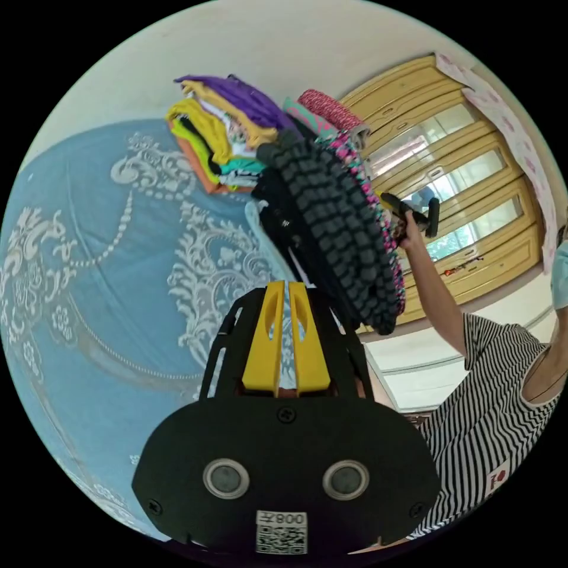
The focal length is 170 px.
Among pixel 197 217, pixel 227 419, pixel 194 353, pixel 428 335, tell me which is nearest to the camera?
pixel 227 419

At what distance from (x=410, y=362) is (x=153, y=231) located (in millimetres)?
3101

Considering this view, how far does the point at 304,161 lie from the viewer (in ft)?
0.97

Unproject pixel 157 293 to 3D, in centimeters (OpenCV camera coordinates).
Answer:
(-28.3, 1.9, 31.0)

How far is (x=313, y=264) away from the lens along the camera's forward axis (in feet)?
1.46

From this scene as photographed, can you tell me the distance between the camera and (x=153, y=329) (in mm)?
279

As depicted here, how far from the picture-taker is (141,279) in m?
0.29

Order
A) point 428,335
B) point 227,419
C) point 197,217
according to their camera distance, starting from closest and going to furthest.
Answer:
point 227,419, point 197,217, point 428,335

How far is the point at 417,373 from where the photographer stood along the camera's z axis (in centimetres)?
192.0

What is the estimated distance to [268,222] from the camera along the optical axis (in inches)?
19.24

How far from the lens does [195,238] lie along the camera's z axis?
0.41 meters

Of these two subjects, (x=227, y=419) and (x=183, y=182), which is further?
(x=183, y=182)

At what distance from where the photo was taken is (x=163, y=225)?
0.36 meters

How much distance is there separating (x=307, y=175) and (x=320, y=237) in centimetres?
14.4

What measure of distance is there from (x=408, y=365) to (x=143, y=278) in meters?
3.10

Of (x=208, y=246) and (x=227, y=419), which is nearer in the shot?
(x=227, y=419)

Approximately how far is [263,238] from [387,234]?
1.157 feet

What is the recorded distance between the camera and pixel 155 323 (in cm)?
28.6

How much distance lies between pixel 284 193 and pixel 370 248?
252mm

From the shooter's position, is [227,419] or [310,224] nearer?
[227,419]

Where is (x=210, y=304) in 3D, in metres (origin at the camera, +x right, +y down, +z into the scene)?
(-0.181, 0.049, 0.384)

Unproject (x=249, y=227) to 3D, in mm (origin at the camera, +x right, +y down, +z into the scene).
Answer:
(-122, -199, 556)

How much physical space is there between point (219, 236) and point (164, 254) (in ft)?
0.56
